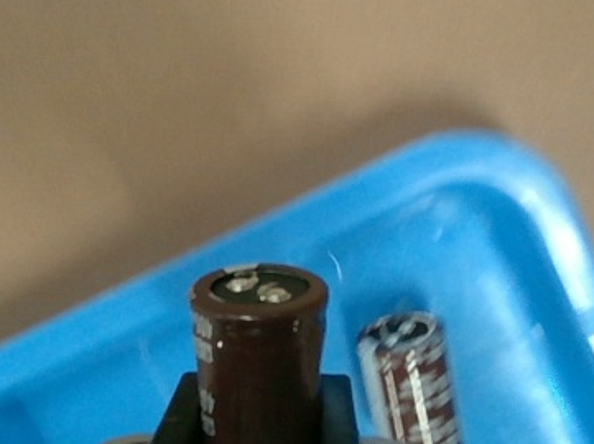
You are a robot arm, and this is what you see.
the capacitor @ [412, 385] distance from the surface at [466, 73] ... 10.5 cm
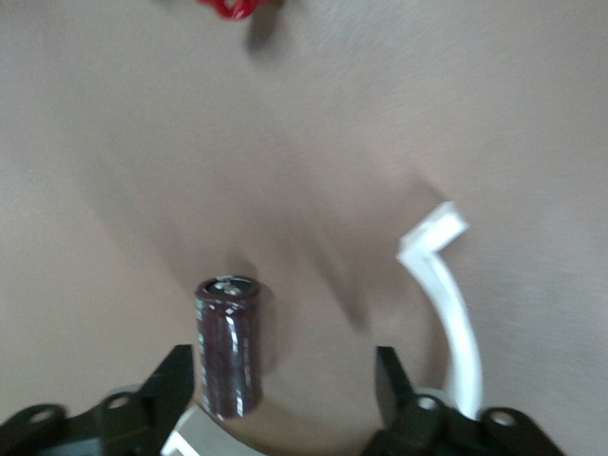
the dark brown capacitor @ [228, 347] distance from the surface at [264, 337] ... 2.8 cm
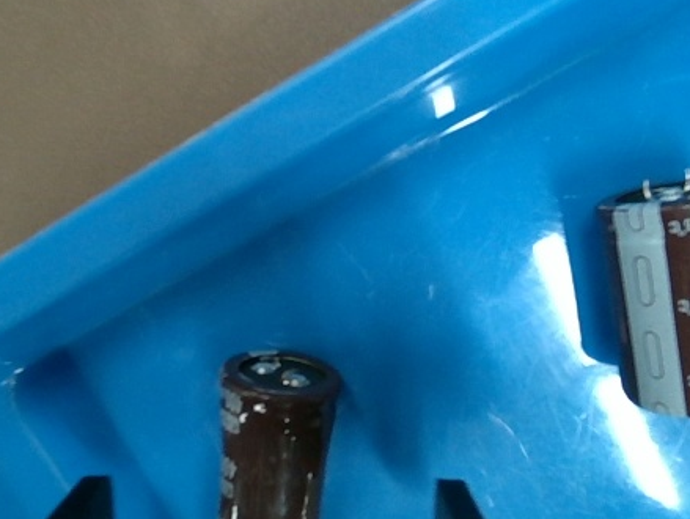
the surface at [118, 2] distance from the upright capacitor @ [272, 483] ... 12.1 cm
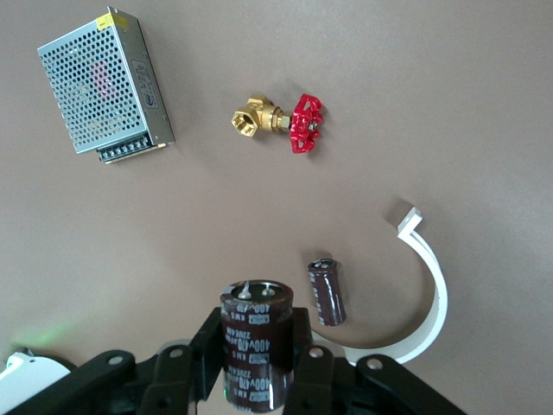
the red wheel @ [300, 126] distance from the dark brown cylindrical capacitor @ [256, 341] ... 19.3 cm
